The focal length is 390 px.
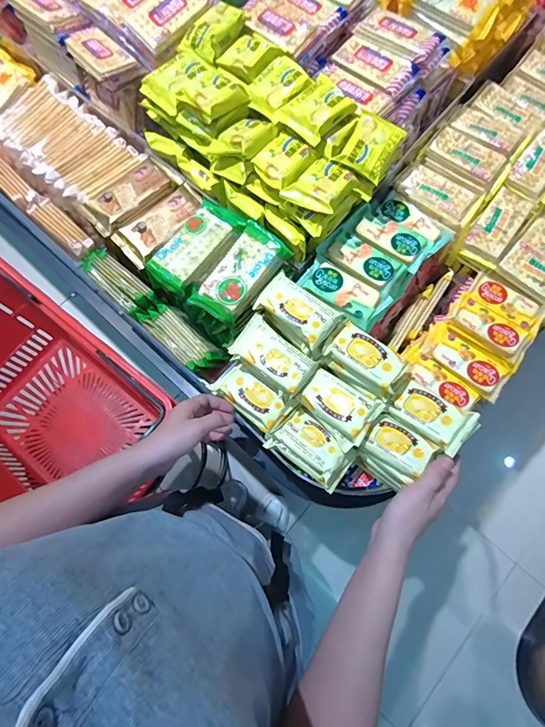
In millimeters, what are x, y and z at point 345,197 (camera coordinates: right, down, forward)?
(90, -204, 477)

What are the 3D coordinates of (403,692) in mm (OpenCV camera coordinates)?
(401, 1005, 1189)

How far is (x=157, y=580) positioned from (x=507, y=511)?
142.5 cm

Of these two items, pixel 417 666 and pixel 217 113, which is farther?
pixel 417 666

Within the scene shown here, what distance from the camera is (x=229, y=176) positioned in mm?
507

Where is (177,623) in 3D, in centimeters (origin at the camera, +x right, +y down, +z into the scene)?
(-6.2, 16.9, 25.3)

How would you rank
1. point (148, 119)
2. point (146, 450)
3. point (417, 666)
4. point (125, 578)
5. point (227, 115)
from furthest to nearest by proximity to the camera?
point (417, 666) > point (148, 119) > point (227, 115) > point (146, 450) > point (125, 578)

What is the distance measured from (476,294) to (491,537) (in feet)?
3.675

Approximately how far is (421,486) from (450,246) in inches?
13.83

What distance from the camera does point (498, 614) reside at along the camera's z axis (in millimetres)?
1271

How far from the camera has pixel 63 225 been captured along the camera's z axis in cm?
65.8

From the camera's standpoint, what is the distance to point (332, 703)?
34.0cm

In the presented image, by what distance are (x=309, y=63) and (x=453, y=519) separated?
1.440 m

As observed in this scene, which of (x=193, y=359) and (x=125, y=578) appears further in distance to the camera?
(x=193, y=359)

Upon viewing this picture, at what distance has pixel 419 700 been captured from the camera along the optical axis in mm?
1192

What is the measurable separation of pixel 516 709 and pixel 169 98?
182.1 centimetres

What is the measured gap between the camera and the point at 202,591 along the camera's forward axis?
31.2cm

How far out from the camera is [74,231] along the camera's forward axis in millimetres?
655

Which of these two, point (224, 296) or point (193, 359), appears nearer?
point (224, 296)

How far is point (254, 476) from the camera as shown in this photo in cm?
138.0

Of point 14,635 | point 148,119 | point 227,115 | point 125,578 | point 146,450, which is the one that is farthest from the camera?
point 148,119

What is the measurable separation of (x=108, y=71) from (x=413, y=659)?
5.356ft

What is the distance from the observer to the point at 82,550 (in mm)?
275
